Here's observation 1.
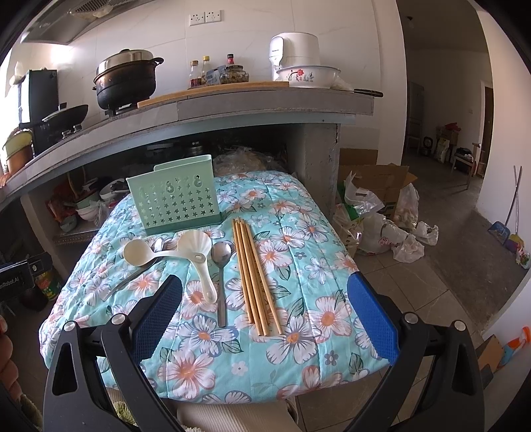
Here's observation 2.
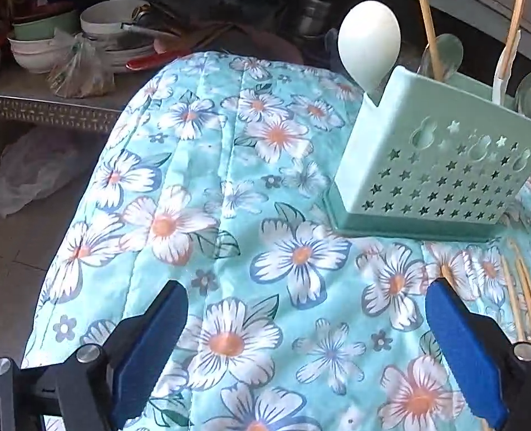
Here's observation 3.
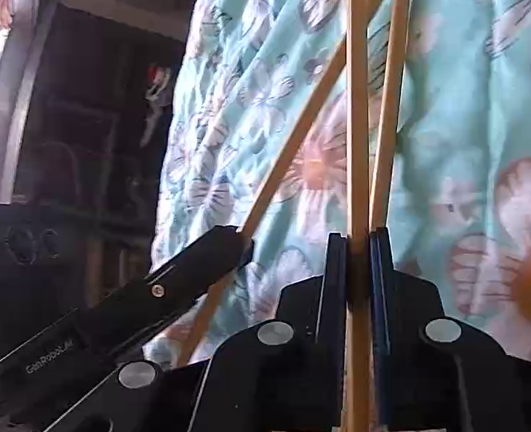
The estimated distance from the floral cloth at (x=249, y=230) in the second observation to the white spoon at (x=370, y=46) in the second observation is 0.15 m.
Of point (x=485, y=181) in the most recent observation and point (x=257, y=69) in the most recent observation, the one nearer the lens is point (x=485, y=181) in the most recent observation.
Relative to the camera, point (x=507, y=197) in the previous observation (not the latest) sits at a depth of 0.27 m.
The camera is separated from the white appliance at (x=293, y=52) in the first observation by 0.65 m.
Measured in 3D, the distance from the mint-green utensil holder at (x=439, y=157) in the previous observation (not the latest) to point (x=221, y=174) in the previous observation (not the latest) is 0.17 m.
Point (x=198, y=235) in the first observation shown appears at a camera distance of 0.39 m.
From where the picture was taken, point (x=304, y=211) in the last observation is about 0.19 m away.
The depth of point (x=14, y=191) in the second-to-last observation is 0.73 m.
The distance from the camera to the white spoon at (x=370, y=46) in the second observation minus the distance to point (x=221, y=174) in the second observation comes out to -0.08 m.
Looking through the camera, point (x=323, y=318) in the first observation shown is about 0.23 m away.
